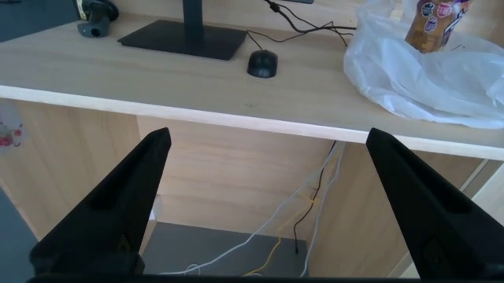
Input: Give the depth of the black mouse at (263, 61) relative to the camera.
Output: 42.6 centimeters
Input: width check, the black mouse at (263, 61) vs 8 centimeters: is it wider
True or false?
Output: false
